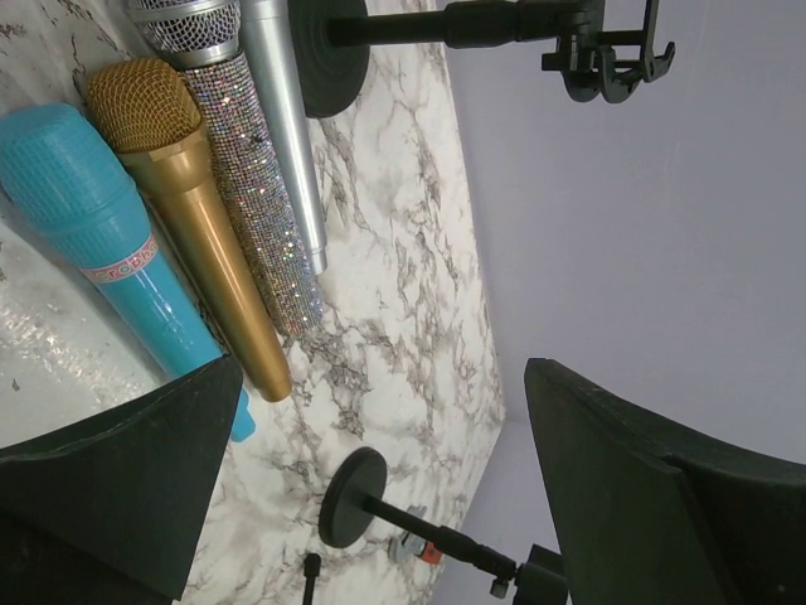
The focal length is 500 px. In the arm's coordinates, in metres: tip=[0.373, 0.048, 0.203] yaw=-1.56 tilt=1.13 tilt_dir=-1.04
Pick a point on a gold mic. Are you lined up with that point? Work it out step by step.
Gold mic: at (144, 110)
Where the gripper would land if it went straight down: (48, 275)
Error right in the image ~ 0.036 m
Error up in the image ~ 0.073 m
Image right, in the arm's axes = (cos(yaw), sin(yaw)) = (cos(-1.56), sin(-1.56)) = (0.011, -1.000)
Image up, in the arm's axes = (-sin(yaw), cos(yaw)) = (1.000, 0.011)
Move = error right * image right + error up * image up = 0.036 * (0.011, -1.000) + 0.073 * (1.000, 0.011) = (0.073, -0.035) m
Goal = tip + move = (0.373, 0.048) + (0.073, -0.035) = (0.446, 0.013) m
Length of the move = sqrt(0.073**2 + (-0.035)**2) = 0.081 m
Lined up (within 0.02 m)? 0.081 >= 0.02, so no
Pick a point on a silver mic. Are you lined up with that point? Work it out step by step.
Silver mic: at (267, 43)
Where the gripper would land if it went straight down: (48, 275)
Error right in the image ~ 0.119 m
Error up in the image ~ 0.105 m
Image right, in the arm's axes = (cos(yaw), sin(yaw)) = (cos(-1.56), sin(-1.56)) = (0.011, -1.000)
Image up, in the arm's axes = (-sin(yaw), cos(yaw)) = (1.000, 0.011)
Move = error right * image right + error up * image up = 0.119 * (0.011, -1.000) + 0.105 * (1.000, 0.011) = (0.106, -0.118) m
Goal = tip + move = (0.373, 0.048) + (0.106, -0.118) = (0.479, -0.070) m
Length of the move = sqrt(0.106**2 + (-0.118)**2) = 0.159 m
Lined up (within 0.02 m)? 0.159 >= 0.02, so no
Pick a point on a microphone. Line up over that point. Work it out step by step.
Microphone: at (63, 177)
Where the gripper would land if it went straight down: (48, 275)
Error right in the image ~ -0.003 m
Error up in the image ~ 0.049 m
Image right, in the arm's axes = (cos(yaw), sin(yaw)) = (cos(-1.56), sin(-1.56)) = (0.011, -1.000)
Image up, in the arm's axes = (-sin(yaw), cos(yaw)) = (1.000, 0.011)
Move = error right * image right + error up * image up = -0.003 * (0.011, -1.000) + 0.049 * (1.000, 0.011) = (0.049, 0.004) m
Goal = tip + move = (0.373, 0.048) + (0.049, 0.004) = (0.422, 0.052) m
Length of the move = sqrt(0.049**2 + 0.004**2) = 0.049 m
Lined up before moving (within 0.02 m)? 0.049 >= 0.02, so no
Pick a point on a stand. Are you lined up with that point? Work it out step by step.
Stand: at (334, 32)
Where the gripper would land if it went straight down: (48, 275)
Error right in the image ~ 0.195 m
Error up in the image ~ 0.117 m
Image right, in the arm's axes = (cos(yaw), sin(yaw)) = (cos(-1.56), sin(-1.56)) = (0.011, -1.000)
Image up, in the arm's axes = (-sin(yaw), cos(yaw)) = (1.000, 0.011)
Move = error right * image right + error up * image up = 0.195 * (0.011, -1.000) + 0.117 * (1.000, 0.011) = (0.119, -0.194) m
Goal = tip + move = (0.373, 0.048) + (0.119, -0.194) = (0.492, -0.146) m
Length of the move = sqrt(0.119**2 + (-0.194)**2) = 0.228 m
Lined up (within 0.02 m)? 0.228 >= 0.02, so no
